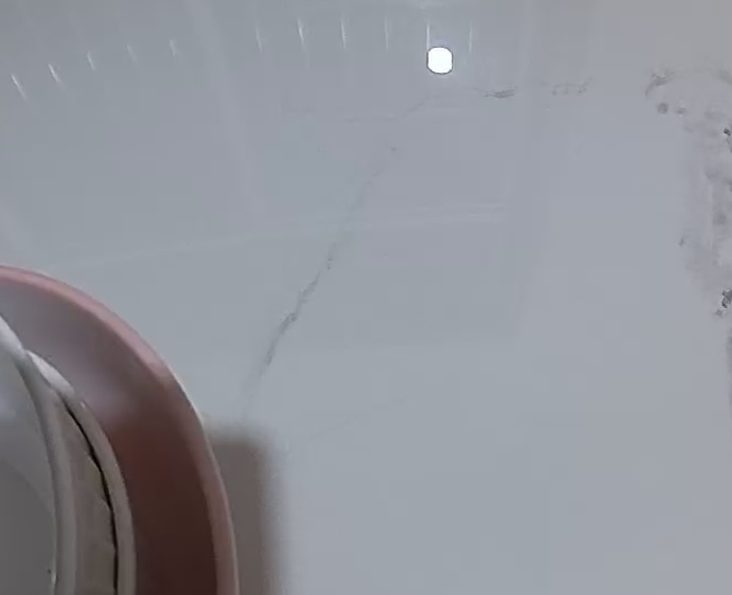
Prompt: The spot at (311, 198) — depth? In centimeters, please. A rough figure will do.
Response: 25

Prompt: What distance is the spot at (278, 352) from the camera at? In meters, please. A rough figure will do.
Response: 0.22

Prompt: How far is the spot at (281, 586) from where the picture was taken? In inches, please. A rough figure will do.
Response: 7

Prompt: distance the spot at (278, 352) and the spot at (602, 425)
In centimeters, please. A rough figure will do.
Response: 10

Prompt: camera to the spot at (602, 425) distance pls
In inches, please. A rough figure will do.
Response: 8

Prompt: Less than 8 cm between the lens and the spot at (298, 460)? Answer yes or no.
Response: No

